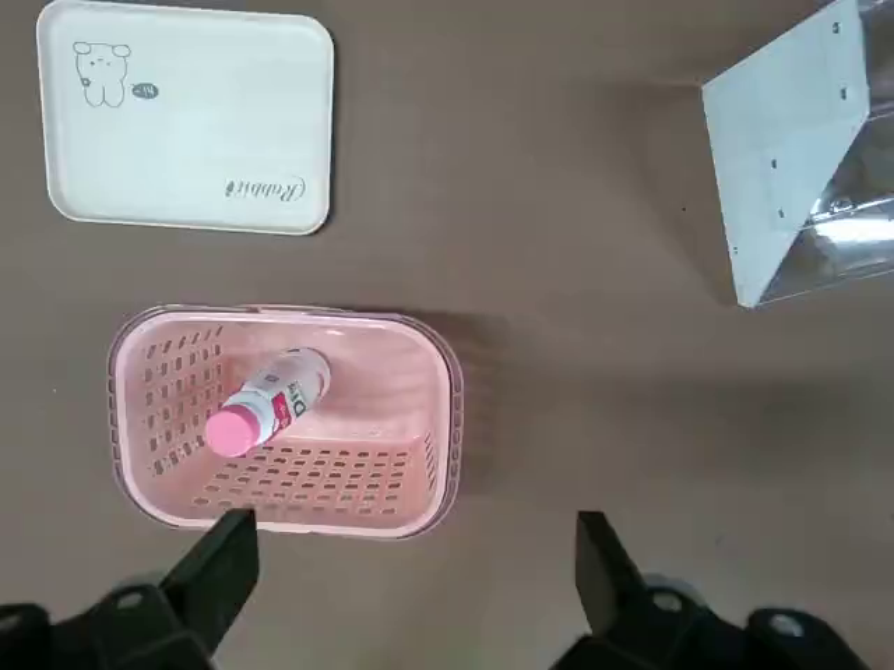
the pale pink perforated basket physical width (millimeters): 199
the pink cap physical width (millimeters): 41
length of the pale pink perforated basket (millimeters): 297
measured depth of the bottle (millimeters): 508
